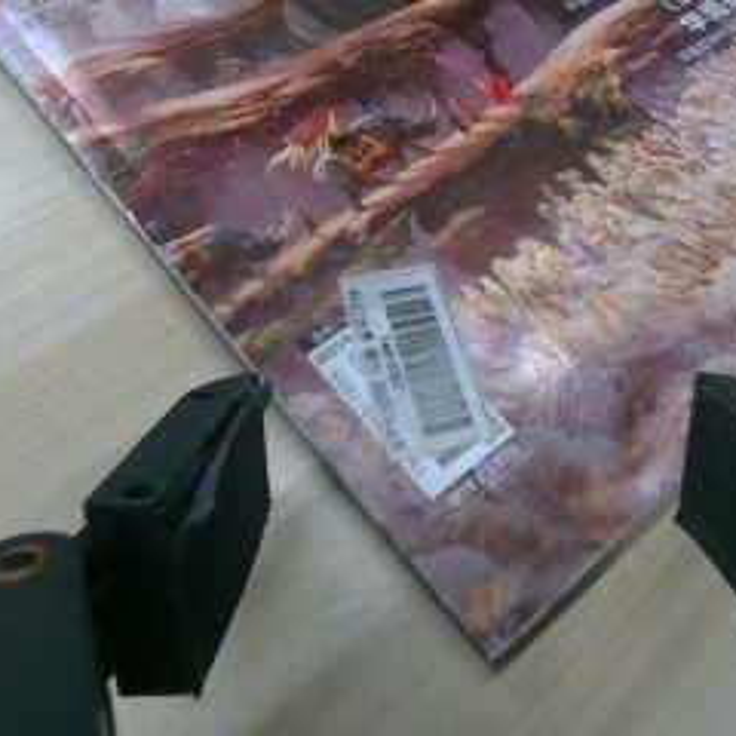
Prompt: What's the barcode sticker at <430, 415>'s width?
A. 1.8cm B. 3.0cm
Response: A.

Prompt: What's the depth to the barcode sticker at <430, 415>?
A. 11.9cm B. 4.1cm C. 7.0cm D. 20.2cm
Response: A.

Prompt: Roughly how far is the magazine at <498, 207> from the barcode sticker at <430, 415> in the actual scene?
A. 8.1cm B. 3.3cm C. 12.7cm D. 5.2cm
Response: D.

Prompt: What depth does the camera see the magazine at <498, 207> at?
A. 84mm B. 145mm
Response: B.

